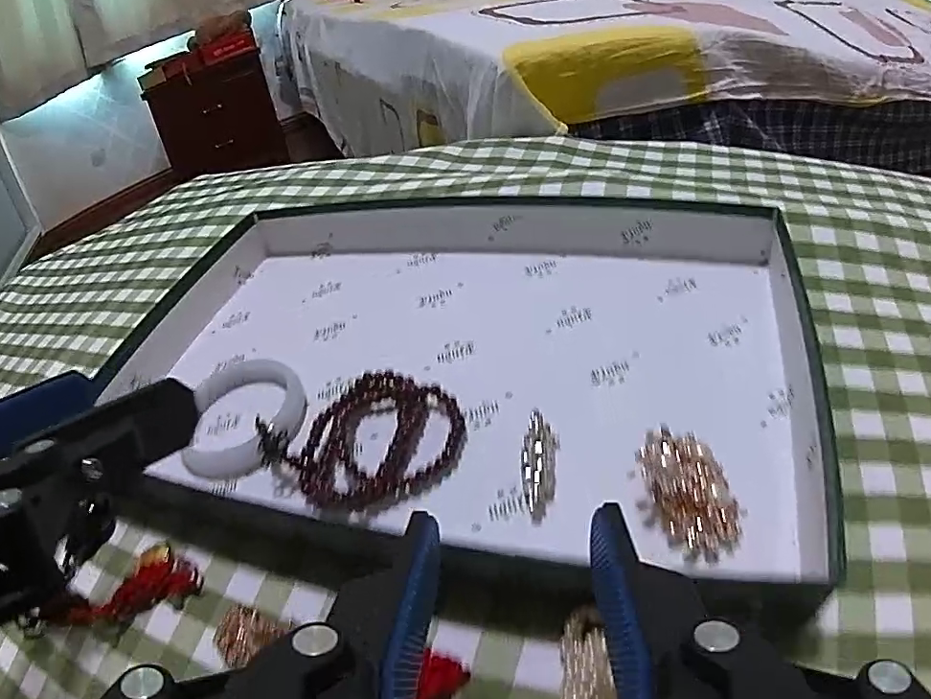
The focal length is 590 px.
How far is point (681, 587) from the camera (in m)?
0.091
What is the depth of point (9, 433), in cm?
14.0
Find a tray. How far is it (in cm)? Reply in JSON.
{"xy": [624, 319], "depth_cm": 27.8}
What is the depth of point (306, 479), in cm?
22.2
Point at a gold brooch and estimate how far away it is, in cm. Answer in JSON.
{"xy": [692, 501], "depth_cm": 18.9}
